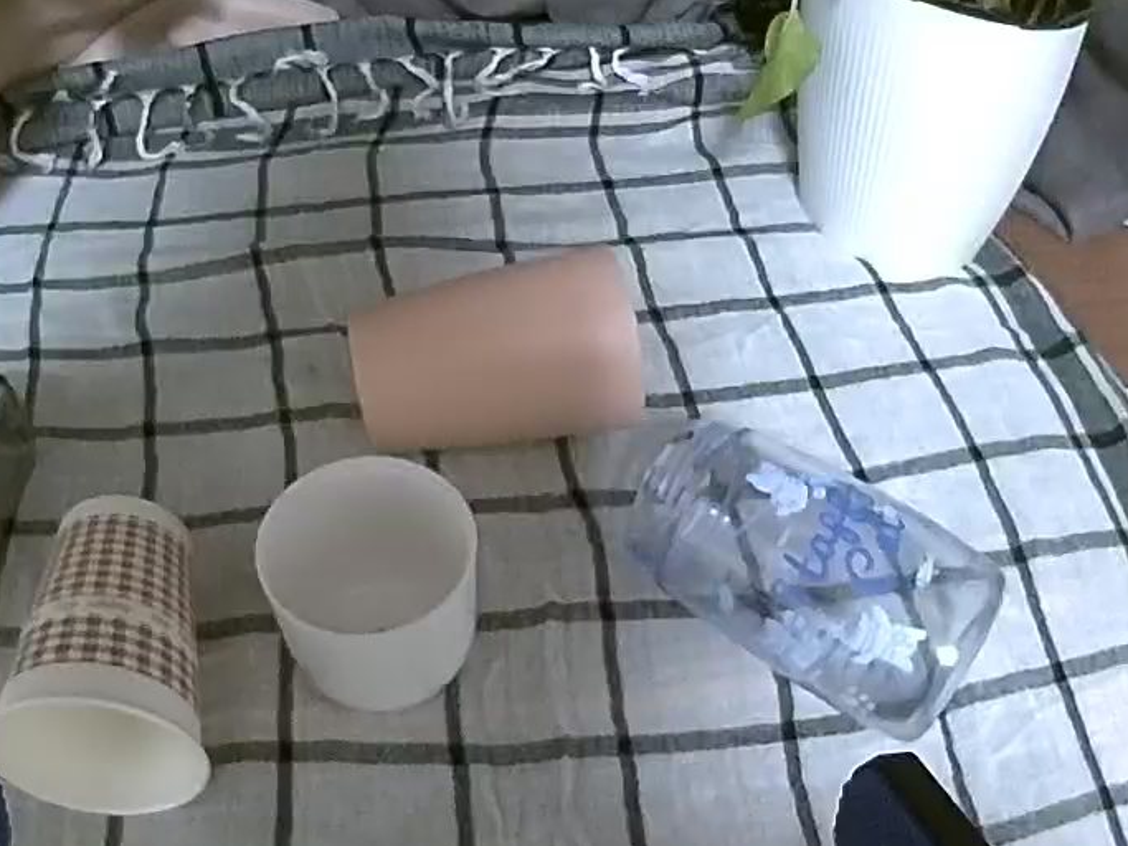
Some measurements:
Prompt: Which half of a non-mirrored copy of this photo contains the white cup near [372, 577], left or right?
Response: left

Prompt: Laying a cloth over one half of the frame, left or right, which half leaves the part of the white plant pot near [933, 114] uncovered?
Response: left

